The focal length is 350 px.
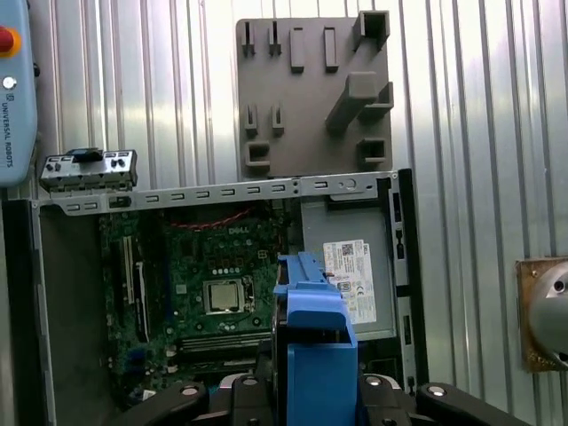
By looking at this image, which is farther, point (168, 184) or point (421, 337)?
point (168, 184)

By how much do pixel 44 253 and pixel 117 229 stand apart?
5.71 inches

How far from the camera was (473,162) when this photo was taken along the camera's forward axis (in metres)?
0.494

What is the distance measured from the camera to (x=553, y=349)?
17.95 inches

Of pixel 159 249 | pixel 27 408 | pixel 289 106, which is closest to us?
pixel 27 408

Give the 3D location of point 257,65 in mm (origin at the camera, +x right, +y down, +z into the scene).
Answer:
(-36, -206, 473)

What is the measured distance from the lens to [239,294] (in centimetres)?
45.5

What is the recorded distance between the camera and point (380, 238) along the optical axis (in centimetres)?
32.6

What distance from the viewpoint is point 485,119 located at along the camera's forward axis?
0.495 meters

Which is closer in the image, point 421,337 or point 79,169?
point 421,337

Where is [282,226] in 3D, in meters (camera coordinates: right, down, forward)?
(-0.002, 0.012, 0.463)

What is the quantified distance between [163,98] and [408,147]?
34.5 centimetres

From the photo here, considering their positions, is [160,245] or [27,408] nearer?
[27,408]

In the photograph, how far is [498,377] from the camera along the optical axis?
493mm

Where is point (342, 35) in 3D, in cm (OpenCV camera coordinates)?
(7.9, -24.9, 47.7)

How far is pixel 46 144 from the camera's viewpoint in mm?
468

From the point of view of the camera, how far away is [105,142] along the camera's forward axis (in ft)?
1.549

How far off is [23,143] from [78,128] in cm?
6.8

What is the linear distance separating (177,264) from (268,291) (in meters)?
0.123

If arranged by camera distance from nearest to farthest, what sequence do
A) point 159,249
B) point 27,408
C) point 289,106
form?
point 27,408 < point 159,249 < point 289,106

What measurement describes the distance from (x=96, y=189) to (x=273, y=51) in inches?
11.36

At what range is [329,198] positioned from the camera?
1.040 feet

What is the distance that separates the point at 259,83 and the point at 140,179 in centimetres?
20.6
